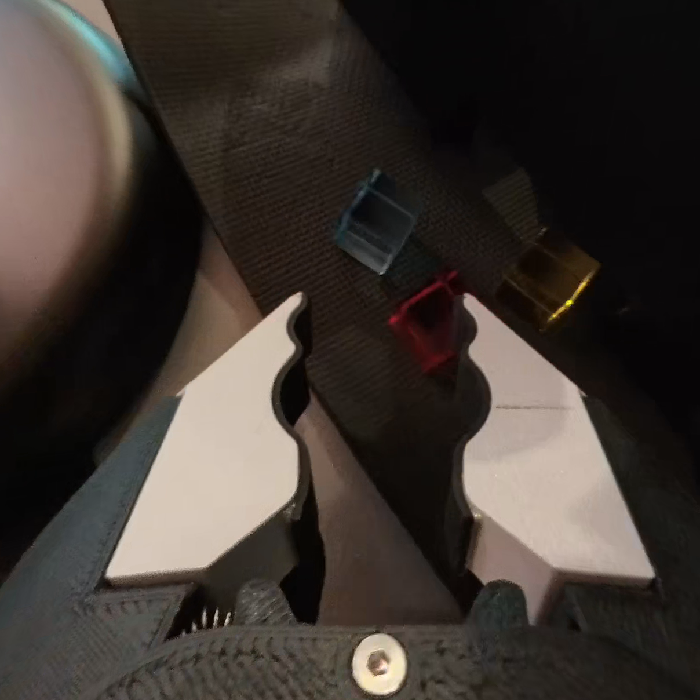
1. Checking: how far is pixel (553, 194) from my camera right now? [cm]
17.1
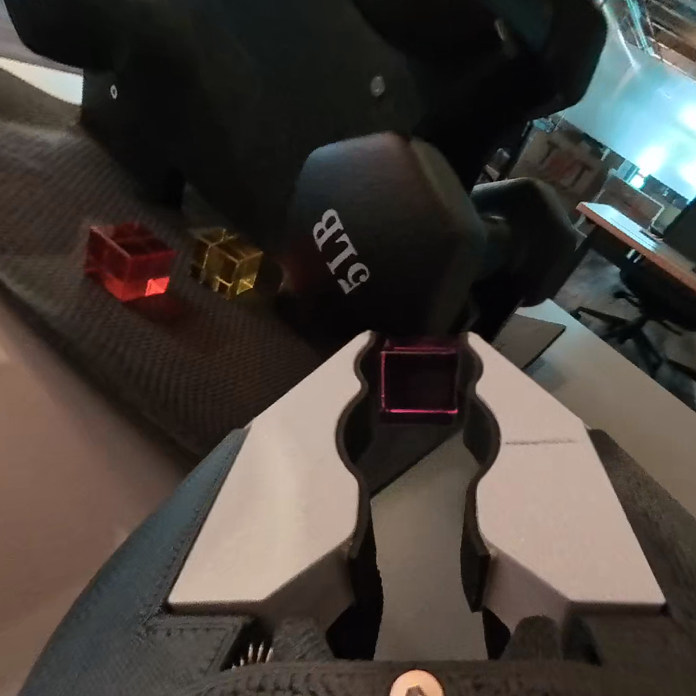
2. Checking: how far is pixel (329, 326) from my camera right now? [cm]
18.9
